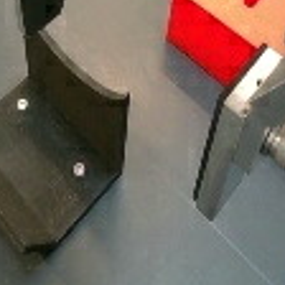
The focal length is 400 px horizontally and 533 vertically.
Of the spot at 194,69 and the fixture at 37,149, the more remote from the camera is the spot at 194,69.
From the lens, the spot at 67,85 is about 33.1 cm away.
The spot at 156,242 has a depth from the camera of 31.8 cm.
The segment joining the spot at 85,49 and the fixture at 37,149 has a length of 11.0 cm.
